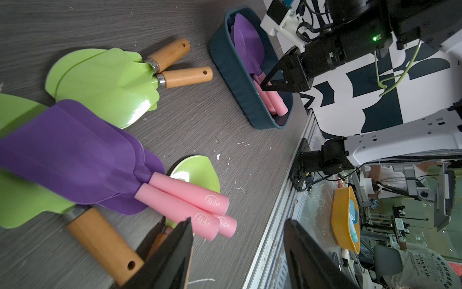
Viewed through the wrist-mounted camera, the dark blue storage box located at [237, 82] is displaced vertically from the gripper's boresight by 37mm up.
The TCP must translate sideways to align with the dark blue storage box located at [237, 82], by 4mm right.
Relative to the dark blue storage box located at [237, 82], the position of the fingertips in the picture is lower.
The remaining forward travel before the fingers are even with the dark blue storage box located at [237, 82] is 268mm.
